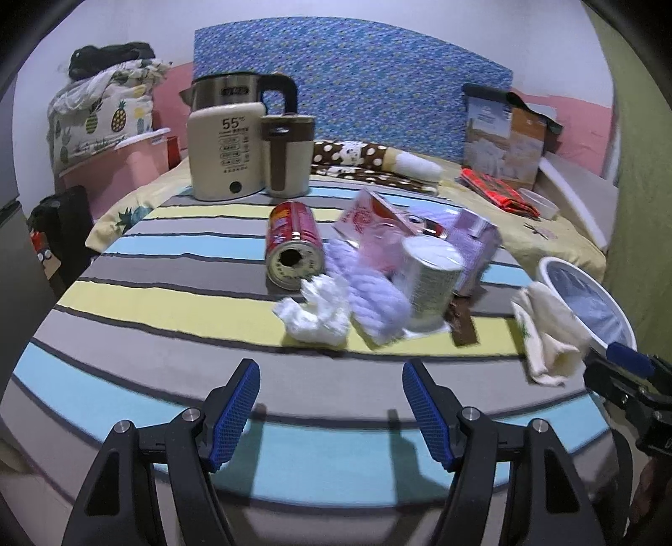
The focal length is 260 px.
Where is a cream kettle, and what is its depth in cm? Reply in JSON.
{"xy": [225, 156], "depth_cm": 33.3}
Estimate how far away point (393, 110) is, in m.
1.167
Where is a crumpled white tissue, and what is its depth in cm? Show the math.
Location: (313, 313)
Edge pixels: (281, 320), (350, 307)
Apparent span = √((350 − 281)² + (320 − 307)²) = 70 px
Actual span ≈ 4.6 cm
Depth = focal length × actual span ÷ apparent span = 260 × 4.6 ÷ 70 = 17.1 cm
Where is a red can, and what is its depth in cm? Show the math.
Location: (292, 242)
Edge pixels: (265, 245), (322, 245)
Apparent span = 322 − 265 = 57 px
Actual span ≈ 4.6 cm
Depth = focal length × actual span ÷ apparent span = 260 × 4.6 ÷ 57 = 21.0 cm
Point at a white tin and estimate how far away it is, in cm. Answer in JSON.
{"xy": [432, 279], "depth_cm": 16.8}
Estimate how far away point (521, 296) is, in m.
0.200
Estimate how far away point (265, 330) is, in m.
0.183
